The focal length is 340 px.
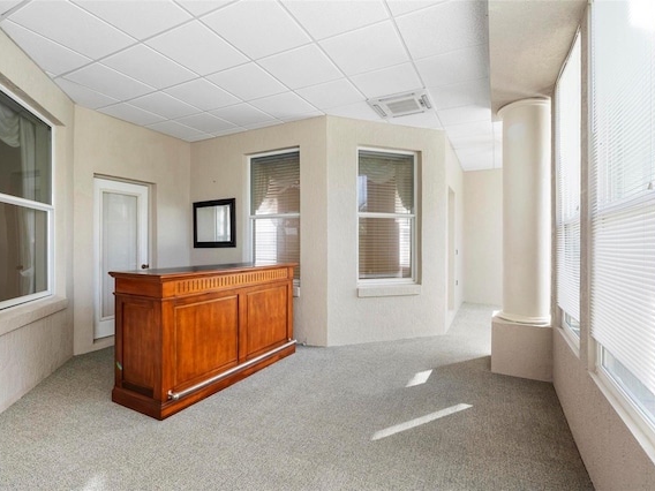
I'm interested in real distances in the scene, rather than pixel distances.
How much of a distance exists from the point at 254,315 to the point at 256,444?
1.39 m

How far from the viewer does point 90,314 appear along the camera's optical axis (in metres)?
3.88

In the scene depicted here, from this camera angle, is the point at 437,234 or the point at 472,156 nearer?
the point at 437,234

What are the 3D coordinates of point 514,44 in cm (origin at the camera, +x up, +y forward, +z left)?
(136, 230, -126)

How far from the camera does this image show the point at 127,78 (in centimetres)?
316

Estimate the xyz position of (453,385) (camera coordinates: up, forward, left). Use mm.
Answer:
(-1206, 2928, -1086)

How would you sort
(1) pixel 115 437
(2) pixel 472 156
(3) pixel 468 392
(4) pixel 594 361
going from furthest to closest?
(2) pixel 472 156, (3) pixel 468 392, (1) pixel 115 437, (4) pixel 594 361

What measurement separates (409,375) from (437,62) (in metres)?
2.77

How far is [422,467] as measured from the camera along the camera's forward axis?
1.86 m

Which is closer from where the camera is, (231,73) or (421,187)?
(231,73)

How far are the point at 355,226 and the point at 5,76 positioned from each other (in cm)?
339

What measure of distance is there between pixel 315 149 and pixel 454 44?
76.8 inches

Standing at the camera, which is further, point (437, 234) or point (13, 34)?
point (437, 234)

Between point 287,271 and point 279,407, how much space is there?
1.64 m

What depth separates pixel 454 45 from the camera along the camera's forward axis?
2.61 m

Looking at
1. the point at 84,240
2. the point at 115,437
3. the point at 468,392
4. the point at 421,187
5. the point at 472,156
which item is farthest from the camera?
the point at 472,156

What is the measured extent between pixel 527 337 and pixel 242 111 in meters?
3.76

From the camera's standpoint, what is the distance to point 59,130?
11.4 ft

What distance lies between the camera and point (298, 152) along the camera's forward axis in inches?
174

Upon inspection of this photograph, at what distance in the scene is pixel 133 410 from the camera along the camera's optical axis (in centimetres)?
250

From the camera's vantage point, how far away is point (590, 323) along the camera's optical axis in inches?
70.7

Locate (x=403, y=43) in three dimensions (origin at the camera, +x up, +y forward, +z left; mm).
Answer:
(1551, 2612, -579)

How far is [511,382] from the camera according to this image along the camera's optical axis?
9.78 ft
